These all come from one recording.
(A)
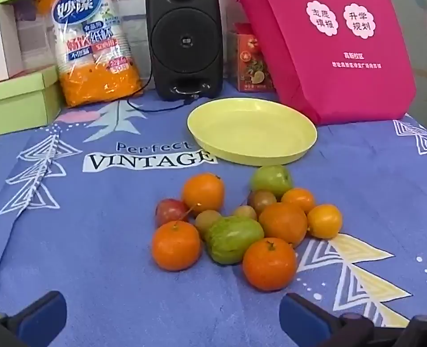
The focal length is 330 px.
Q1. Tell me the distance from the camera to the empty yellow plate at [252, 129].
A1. Approximately 19.2 in

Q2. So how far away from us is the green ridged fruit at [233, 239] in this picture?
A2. Approximately 10.1 in

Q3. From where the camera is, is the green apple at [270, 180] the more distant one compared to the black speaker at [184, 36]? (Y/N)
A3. N

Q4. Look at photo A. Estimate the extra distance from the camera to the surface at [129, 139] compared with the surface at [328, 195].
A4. Approximately 4.2 in

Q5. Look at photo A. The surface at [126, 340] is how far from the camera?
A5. Approximately 7.8 in

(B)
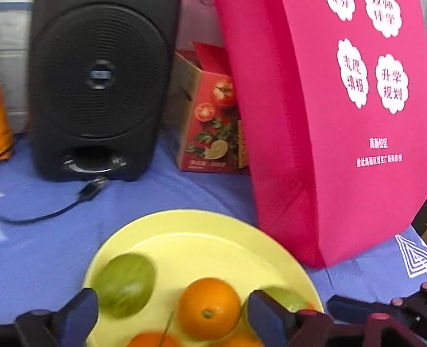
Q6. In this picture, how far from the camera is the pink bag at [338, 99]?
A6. Approximately 11.3 in

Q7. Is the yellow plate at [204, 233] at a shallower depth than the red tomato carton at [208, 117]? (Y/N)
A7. Y

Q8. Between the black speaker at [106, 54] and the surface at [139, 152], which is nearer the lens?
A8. The black speaker at [106, 54]

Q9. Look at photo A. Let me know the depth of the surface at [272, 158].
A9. Approximately 15.6 in

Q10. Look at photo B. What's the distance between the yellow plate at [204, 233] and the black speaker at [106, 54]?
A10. Approximately 6.8 in

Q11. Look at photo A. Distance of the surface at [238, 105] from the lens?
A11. Approximately 21.2 in

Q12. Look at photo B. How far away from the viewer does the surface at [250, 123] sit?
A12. Approximately 11.8 in

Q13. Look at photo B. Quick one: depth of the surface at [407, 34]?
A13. Approximately 14.4 in

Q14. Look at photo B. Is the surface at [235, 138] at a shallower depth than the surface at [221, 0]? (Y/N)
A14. N

